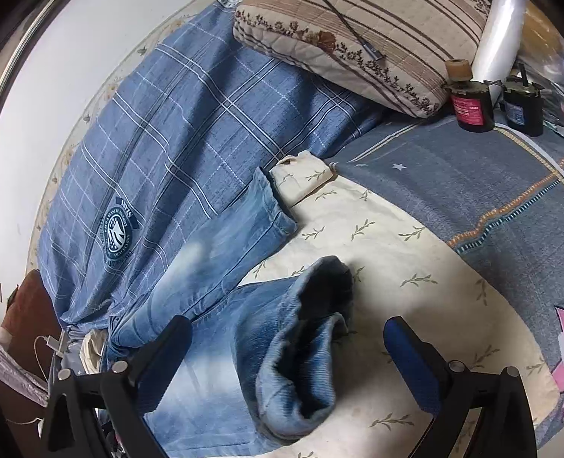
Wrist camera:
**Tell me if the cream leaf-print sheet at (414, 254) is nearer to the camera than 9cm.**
No.

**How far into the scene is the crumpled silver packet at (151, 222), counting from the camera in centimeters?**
I don't see a crumpled silver packet.

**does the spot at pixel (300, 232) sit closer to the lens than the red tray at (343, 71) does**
I don't see the red tray anywhere in the frame.

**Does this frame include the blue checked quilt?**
Yes.

